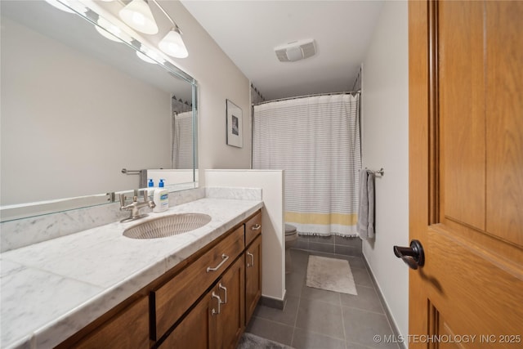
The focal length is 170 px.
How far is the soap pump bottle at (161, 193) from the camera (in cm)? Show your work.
Endpoints: (161, 178), (161, 212)
Actual size ≈ 19.4 cm
Apparent size = 212 - 178 = 34 px
Depth = focal length · actual size / apparent size = 170 · 19.4 / 34 = 97.0 cm
